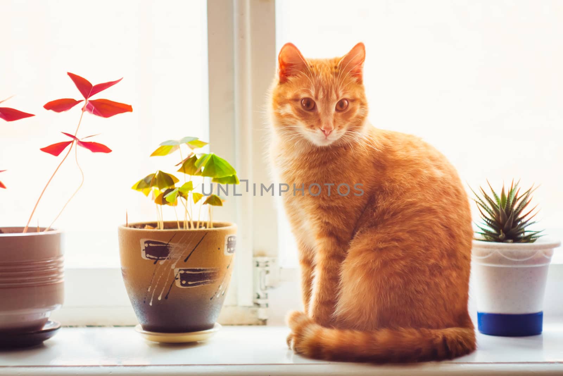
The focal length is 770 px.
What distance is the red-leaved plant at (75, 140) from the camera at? About 939 mm from the camera.
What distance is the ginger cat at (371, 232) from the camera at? About 857 mm from the camera.
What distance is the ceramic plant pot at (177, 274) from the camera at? About 861 mm from the camera.
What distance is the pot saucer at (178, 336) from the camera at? About 876 mm from the camera.
